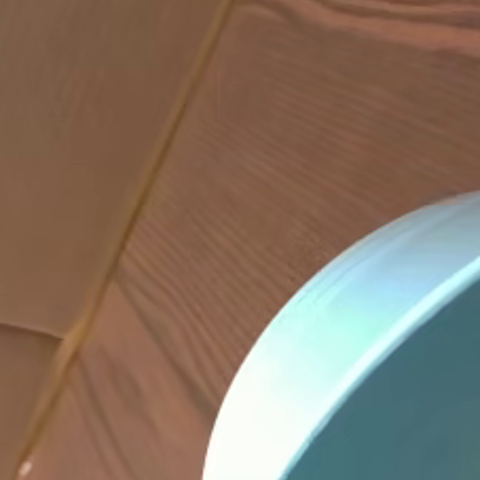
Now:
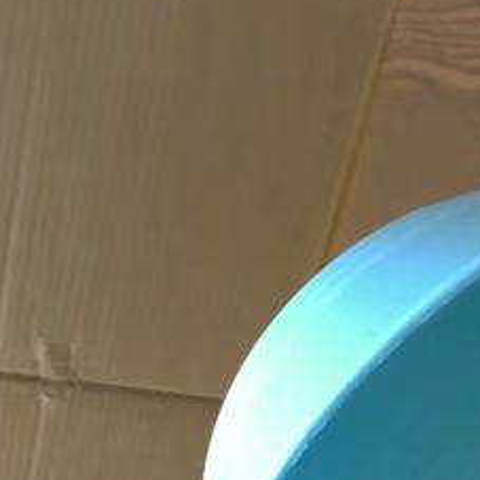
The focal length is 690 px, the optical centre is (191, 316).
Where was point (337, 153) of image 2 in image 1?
[179, 74]
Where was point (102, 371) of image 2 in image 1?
out of view
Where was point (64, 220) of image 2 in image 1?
out of view
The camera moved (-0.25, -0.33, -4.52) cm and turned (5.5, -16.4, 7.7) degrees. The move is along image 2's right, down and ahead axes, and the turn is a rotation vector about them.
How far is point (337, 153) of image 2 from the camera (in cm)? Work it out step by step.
In image 1: (179, 74)
Lens distortion: small
With the camera's turn undone = (179, 74) rotated by (-5.5, 16.4, -7.7) degrees = (349, 131)
Parallax in y = 131 − 153 = -22 px
Pixels from centre = 131 − 316 = -185 px
Depth = (focal length × move down − pixels from centre × move ahead) ÷ parallax = (690 × (-0.33) − (-185) × (-4.52)) ÷ (-22) = (-227.7 − 836.2) ÷ (-22) = -1063.9 ÷ (-22) = 48.4 cm
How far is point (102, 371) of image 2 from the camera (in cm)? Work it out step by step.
In image 1: out of view, so can't triangulate
Estimated depth ≈ 50.0 cm
